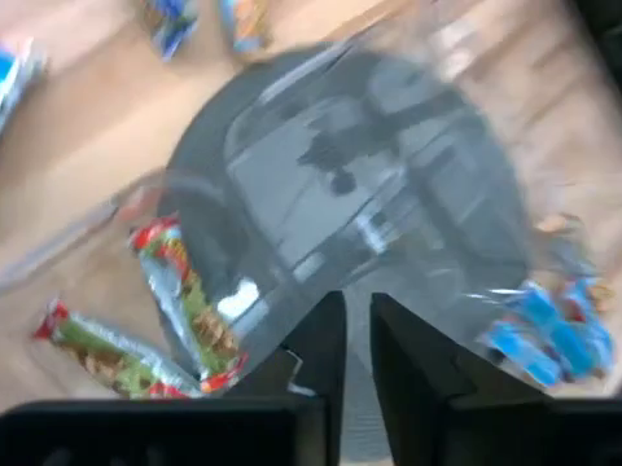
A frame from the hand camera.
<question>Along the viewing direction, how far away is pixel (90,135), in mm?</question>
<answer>308</answer>
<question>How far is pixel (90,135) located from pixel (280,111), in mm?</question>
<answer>147</answer>
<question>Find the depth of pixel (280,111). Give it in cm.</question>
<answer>35.5</answer>
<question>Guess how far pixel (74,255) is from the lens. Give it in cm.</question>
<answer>30.1</answer>
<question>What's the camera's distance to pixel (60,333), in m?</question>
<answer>0.274</answer>
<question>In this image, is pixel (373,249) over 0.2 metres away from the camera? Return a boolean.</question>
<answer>True</answer>
